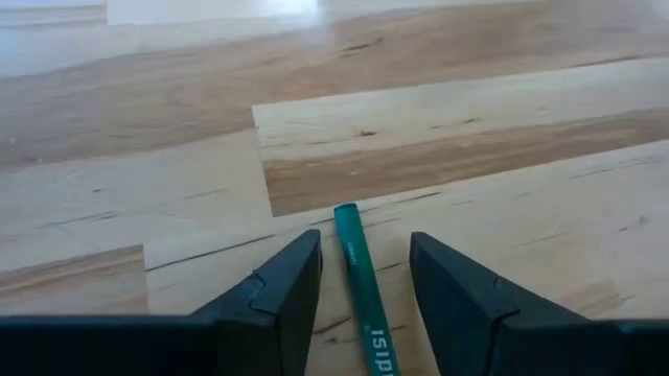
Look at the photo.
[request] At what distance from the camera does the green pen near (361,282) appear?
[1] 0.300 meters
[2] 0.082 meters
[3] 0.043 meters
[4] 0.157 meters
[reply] 2
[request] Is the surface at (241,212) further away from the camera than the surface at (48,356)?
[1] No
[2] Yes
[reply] 2
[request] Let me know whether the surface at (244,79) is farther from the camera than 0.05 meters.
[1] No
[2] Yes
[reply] 2
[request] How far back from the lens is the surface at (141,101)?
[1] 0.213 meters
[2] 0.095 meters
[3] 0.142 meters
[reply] 2
